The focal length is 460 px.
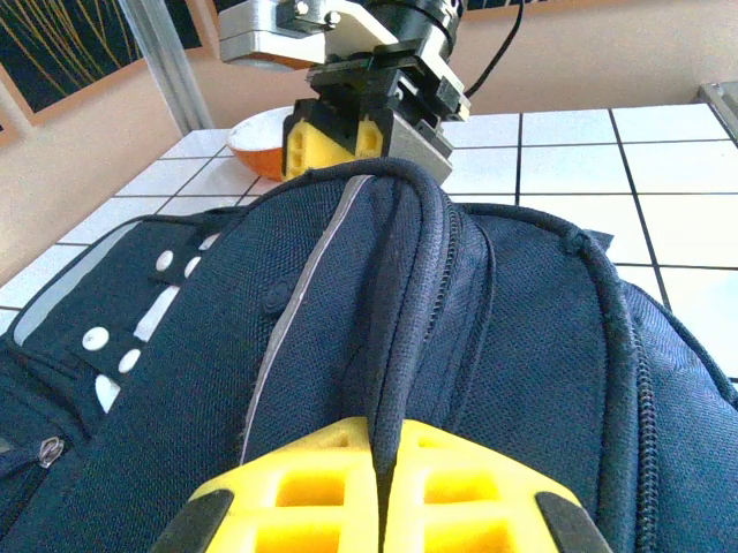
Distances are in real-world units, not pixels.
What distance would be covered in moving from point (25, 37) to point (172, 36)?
0.206 meters

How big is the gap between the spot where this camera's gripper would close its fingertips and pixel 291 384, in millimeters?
30

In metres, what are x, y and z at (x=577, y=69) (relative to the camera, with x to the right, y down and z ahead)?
(0.264, -0.263, 0.567)

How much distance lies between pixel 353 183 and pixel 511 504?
95mm

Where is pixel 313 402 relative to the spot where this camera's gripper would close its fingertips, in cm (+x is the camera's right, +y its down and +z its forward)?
(-1.5, -0.4, 1.8)

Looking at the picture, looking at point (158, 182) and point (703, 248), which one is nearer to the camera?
point (703, 248)

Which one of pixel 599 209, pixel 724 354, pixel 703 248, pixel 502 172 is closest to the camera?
pixel 724 354

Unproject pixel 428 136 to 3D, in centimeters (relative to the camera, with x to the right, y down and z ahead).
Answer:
(3.4, -7.9, 25.2)

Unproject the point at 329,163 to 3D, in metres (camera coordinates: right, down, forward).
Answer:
(-0.023, -0.072, 0.285)

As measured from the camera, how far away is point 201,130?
2.347 ft

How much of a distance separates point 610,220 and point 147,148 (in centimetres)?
63.8

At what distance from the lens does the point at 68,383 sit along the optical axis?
0.262m

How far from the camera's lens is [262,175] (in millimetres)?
529

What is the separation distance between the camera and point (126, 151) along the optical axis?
65.2 cm

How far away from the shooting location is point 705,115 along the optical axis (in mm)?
489

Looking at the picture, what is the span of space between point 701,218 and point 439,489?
39.8 cm

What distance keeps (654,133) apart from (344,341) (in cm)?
50.7

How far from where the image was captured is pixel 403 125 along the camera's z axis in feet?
0.759

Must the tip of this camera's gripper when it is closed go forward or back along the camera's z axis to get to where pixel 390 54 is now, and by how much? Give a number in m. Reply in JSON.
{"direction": "forward", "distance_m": 0.141}

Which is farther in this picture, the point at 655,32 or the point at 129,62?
the point at 129,62

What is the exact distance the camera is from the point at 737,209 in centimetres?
36.6

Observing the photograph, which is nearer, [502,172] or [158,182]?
[502,172]

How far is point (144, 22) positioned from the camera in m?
0.653

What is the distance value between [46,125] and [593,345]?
64.8 cm

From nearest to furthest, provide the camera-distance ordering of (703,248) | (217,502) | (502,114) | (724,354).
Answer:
1. (217,502)
2. (724,354)
3. (703,248)
4. (502,114)

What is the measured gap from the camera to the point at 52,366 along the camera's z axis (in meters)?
0.271

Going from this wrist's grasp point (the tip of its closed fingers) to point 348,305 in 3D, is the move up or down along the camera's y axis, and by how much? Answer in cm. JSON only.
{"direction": "up", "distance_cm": 2.7}
